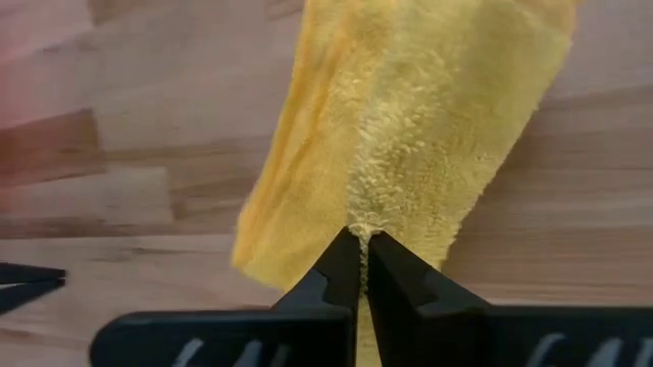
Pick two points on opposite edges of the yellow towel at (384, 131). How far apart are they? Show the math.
Real size ≈ 9.8 cm
Edges: (285, 101), (499, 166)
Apparent size = √((499 - 285)² + (166 - 101)²) = 224 px
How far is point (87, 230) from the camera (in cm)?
23.8
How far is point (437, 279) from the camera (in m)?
0.069
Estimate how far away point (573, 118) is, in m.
0.123
